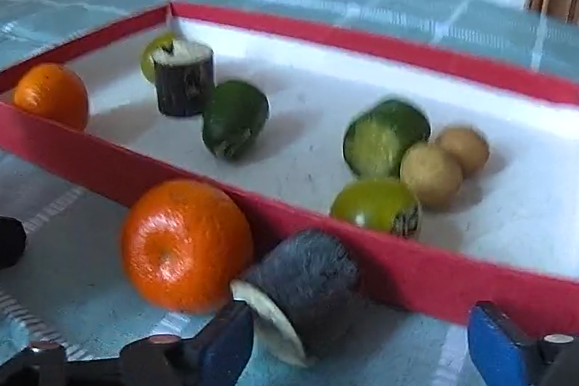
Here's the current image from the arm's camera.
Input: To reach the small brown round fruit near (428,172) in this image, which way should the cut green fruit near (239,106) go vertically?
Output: down
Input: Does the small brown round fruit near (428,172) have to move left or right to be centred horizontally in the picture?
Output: left
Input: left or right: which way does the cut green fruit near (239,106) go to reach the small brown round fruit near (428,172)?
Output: right
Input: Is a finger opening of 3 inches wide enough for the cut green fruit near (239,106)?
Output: yes
